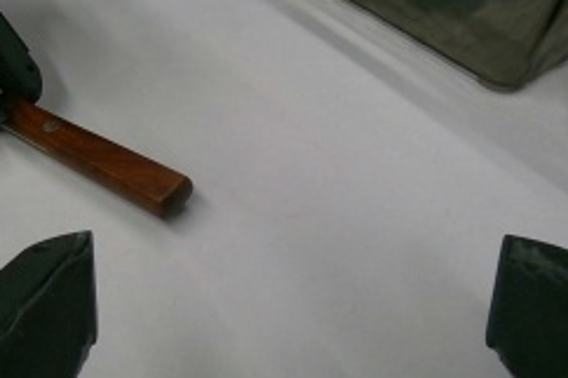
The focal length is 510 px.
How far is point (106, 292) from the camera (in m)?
0.15
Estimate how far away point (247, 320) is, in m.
0.15
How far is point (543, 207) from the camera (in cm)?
16.3
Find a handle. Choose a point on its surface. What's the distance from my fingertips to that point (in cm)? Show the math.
Where the fingertips would meet: pixel (281, 250), depth: about 11.2 cm
Handle: pixel (149, 184), depth: about 16.7 cm
Ahead = object depth - fingertip depth = 16.7 - 11.2 = 5.5 cm
Right of the fingertips: about -3.9 cm
Down from the fingertips: about -1.8 cm
Straight-line distance = sqrt(ahead^2 + right^2 + down^2) = sqrt(5.5^2 + (-3.9)^2 + (-1.8)^2) = 7.0 cm
